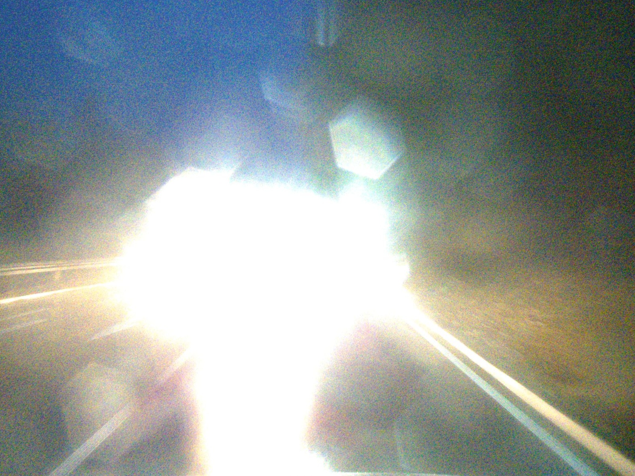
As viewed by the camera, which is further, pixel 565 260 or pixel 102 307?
pixel 102 307

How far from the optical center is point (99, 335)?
10249 millimetres

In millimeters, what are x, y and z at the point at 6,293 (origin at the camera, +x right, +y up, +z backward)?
(-7762, -1327, -16366)

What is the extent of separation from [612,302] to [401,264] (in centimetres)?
1385

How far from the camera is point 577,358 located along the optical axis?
25.0ft

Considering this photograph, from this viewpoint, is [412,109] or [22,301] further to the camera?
[412,109]

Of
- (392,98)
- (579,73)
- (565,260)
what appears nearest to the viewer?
(565,260)

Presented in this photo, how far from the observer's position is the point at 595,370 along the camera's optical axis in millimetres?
7066

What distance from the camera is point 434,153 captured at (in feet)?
102

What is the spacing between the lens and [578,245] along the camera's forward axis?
1188 cm

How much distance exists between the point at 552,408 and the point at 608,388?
0.86m

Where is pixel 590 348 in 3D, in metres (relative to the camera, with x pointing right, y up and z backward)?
(3.34, -1.29, -7.83)

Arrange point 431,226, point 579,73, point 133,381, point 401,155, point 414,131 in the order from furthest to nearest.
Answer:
point 401,155, point 414,131, point 431,226, point 579,73, point 133,381

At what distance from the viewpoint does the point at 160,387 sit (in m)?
6.72

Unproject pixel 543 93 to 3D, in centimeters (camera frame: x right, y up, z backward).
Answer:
(639, 391, -1809)

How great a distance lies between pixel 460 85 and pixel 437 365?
15.1 meters

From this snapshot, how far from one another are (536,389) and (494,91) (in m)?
14.3

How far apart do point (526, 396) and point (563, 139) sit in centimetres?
1262

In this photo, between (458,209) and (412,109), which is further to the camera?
(412,109)

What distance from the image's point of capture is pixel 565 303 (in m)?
9.92

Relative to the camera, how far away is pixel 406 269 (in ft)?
71.9

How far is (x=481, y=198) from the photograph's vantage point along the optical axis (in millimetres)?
21331

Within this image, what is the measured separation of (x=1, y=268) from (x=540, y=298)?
1282 cm
